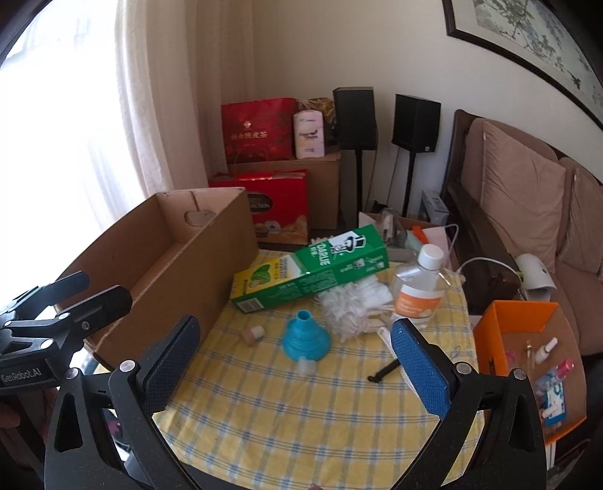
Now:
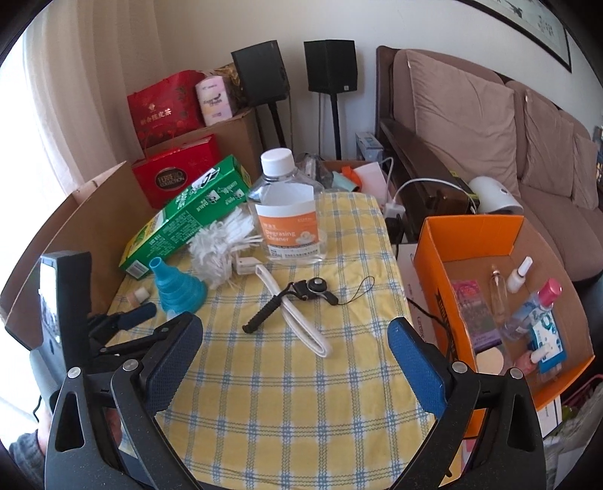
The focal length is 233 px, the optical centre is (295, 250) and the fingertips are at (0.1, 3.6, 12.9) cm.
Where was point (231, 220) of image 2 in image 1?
[367, 285]
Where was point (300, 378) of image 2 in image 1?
[410, 417]
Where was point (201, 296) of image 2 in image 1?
[328, 346]
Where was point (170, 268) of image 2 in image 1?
[313, 321]
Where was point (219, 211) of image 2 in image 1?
[357, 275]
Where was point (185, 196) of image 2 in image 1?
[326, 253]
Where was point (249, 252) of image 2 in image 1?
[377, 315]
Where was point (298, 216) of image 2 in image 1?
[430, 299]
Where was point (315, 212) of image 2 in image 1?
[441, 297]
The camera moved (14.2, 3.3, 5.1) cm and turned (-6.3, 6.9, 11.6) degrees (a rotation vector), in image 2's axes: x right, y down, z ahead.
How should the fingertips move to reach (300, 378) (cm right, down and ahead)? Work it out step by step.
In image 1: (410, 417)
Lens distortion: too large to triangulate
Depth by eye ≈ 18.5 cm
Right of the camera ≈ 0.5 cm
Down from the camera ≈ 11.4 cm
From the fingertips = (right, down, depth) − fingertips = (0.5, 11.4, 18.5) − (0.1, 3.6, 12.9) = (0.4, 7.8, 5.6) cm
Between the fingers? no
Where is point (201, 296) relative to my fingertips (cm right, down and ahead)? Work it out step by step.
In image 1: (328, 346)
Lens distortion: too large to triangulate
Depth by eye ≈ 25.7 cm
Right of the camera ≈ -11.1 cm
Down from the camera ≈ 5.5 cm
From the fingertips = (right, down, depth) − fingertips = (-11.1, 5.5, 25.7) − (0.1, 3.6, 12.9) = (-11.2, 1.9, 12.8) cm
Between the fingers? no
